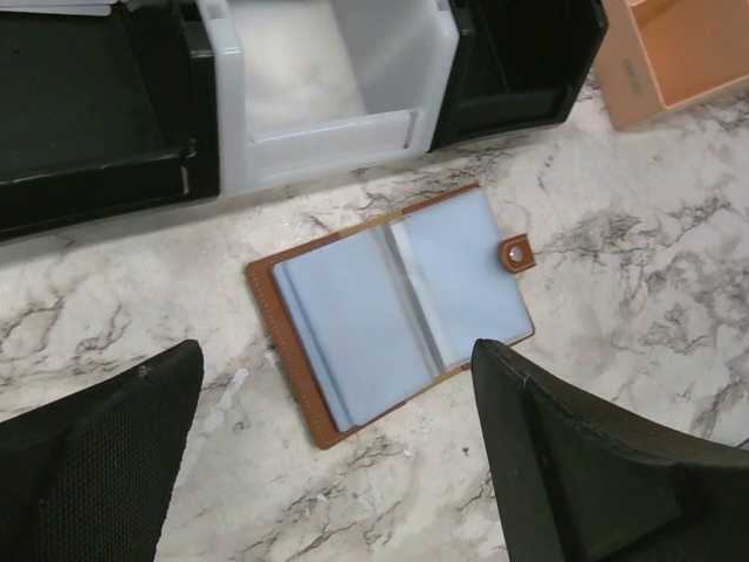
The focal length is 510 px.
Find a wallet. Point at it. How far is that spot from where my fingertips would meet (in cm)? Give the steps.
Where the fingertips would meet: at (336, 350), depth ≈ 14.9 cm
Wallet: at (383, 297), depth ≈ 28.1 cm
Ahead = object depth - fingertip depth = 28.1 - 14.9 = 13.2 cm
Right of the fingertips ≈ 1.9 cm
Down from the fingertips ≈ -1.3 cm
Distance = √(ahead² + right² + down²) = √(13.2² + 1.9² + (-1.3)²) = 13.4 cm
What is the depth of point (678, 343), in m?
0.415
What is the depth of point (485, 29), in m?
0.357
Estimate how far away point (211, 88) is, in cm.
19.4
